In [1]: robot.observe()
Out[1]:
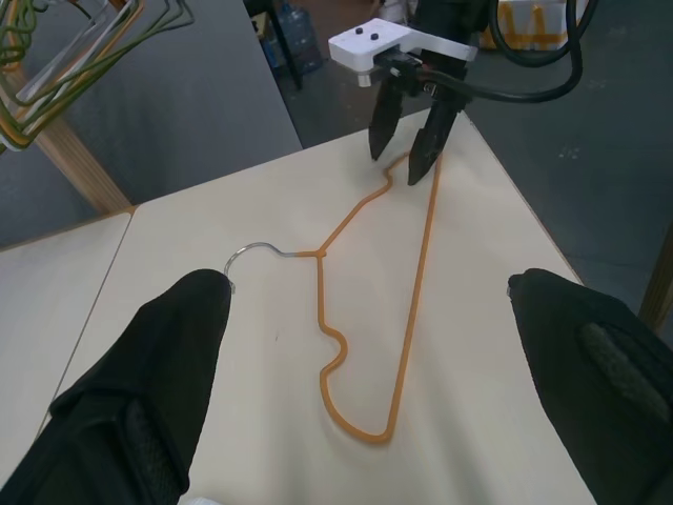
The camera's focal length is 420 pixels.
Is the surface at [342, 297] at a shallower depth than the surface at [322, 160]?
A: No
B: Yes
B: Yes
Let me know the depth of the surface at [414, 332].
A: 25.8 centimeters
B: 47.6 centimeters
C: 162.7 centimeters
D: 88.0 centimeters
A: 25.8 centimeters
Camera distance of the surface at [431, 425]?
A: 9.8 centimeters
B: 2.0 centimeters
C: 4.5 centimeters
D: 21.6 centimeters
D: 21.6 centimeters
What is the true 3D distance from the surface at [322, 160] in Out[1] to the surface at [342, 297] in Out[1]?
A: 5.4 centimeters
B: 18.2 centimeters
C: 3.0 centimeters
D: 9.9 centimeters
B: 18.2 centimeters
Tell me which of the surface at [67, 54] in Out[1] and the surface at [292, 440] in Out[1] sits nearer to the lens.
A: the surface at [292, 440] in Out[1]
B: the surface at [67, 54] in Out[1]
A: the surface at [292, 440] in Out[1]
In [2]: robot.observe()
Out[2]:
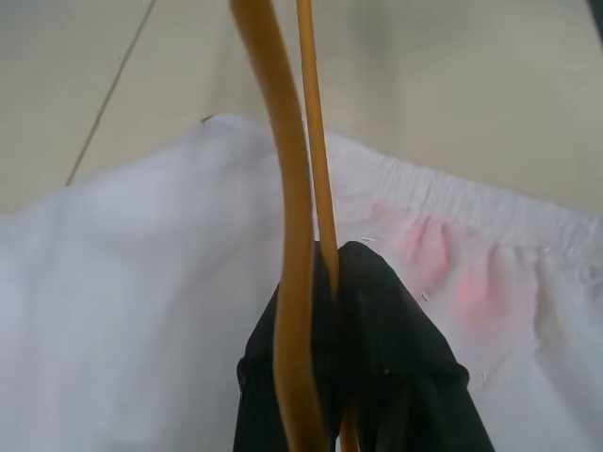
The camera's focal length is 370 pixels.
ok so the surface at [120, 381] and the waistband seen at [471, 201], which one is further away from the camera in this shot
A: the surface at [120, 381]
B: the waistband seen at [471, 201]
B: the waistband seen at [471, 201]
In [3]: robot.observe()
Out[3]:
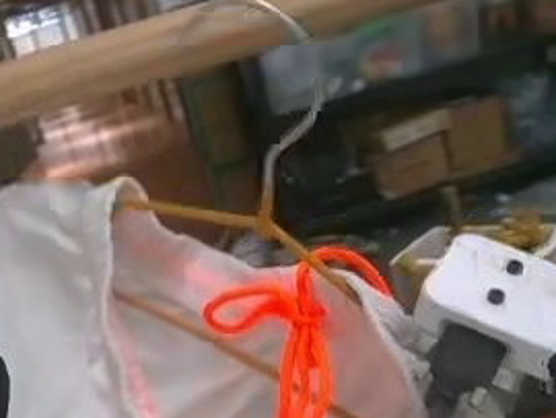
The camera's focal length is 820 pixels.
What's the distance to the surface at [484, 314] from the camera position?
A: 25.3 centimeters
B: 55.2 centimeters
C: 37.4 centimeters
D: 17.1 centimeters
A: 25.3 centimeters
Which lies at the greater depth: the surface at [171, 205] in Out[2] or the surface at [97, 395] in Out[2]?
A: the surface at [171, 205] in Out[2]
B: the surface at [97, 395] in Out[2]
A: the surface at [171, 205] in Out[2]
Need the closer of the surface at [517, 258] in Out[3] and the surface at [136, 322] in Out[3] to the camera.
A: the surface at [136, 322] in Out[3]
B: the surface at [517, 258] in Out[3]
B: the surface at [517, 258] in Out[3]
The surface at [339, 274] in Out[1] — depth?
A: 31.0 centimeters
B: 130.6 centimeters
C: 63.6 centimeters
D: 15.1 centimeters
A: 31.0 centimeters
